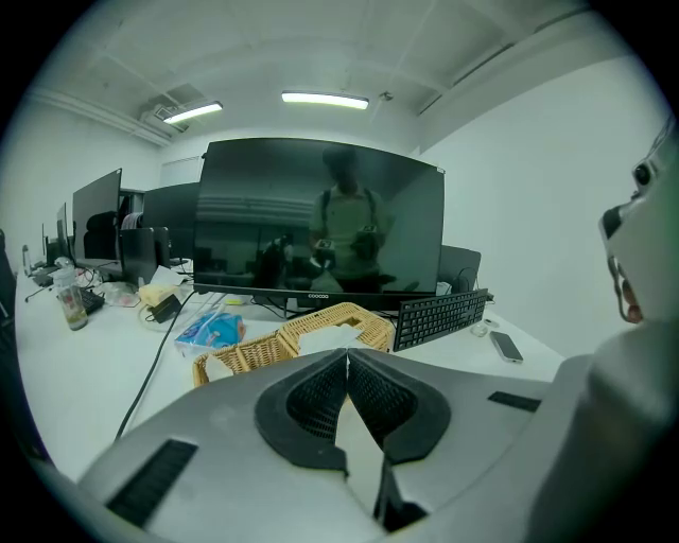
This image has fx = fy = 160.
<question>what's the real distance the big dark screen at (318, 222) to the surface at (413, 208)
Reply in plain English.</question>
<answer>~228 mm</answer>
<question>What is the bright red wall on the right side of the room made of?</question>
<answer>The wall on the right is white, not red, and the photo doesn't make clear what it is made of.</answer>
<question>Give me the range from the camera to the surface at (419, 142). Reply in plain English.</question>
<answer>Maybe 2384 mm.</answer>
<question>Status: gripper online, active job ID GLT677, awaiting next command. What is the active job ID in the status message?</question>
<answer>The active job ID is GLT677.</answer>
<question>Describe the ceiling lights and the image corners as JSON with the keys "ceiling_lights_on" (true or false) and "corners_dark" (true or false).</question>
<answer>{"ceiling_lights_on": true, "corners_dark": true}</answer>
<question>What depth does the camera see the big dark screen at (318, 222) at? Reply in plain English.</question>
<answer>I'd say 330 mm.</answer>
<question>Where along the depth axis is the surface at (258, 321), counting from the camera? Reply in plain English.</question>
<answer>Its depth is about 411 mm.</answer>
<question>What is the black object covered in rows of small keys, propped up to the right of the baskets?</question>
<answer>It is a computer keyboard.</answer>
